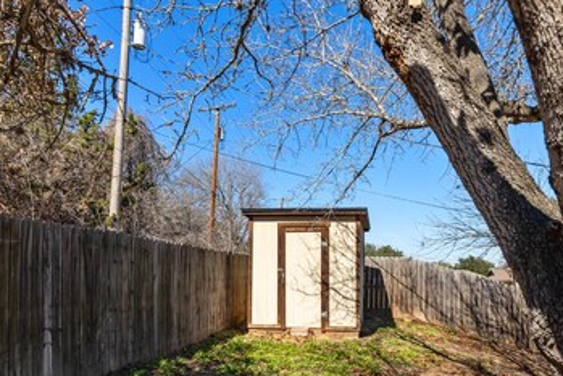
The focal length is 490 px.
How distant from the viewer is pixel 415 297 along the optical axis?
512 inches

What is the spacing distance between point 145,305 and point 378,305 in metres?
8.22

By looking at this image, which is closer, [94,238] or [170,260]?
[94,238]

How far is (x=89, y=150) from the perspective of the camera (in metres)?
10.8

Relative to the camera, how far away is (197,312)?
8718 millimetres

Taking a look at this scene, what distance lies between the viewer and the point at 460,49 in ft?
9.00

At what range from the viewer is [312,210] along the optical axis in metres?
9.86

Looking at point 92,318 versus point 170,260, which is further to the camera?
point 170,260

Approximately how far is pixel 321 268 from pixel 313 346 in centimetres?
184

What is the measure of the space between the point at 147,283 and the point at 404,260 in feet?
27.1

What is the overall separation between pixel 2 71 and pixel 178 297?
15.9ft

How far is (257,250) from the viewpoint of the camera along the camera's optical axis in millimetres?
9917

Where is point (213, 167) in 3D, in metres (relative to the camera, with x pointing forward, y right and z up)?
(16.46, -2.19, 0.61)

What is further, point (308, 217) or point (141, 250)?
point (308, 217)

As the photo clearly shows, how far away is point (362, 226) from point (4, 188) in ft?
21.9

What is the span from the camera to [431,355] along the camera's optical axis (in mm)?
8109

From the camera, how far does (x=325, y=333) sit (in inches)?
374

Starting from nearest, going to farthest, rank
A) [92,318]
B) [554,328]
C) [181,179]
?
[554,328] < [92,318] < [181,179]

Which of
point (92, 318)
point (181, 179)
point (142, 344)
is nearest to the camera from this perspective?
point (92, 318)

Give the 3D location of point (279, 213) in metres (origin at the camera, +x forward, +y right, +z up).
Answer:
(9.93, -0.02, -0.56)

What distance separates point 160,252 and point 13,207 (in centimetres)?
298

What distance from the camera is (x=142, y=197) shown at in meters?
15.1

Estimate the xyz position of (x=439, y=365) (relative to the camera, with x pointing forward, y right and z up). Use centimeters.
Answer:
(740, 252, -283)
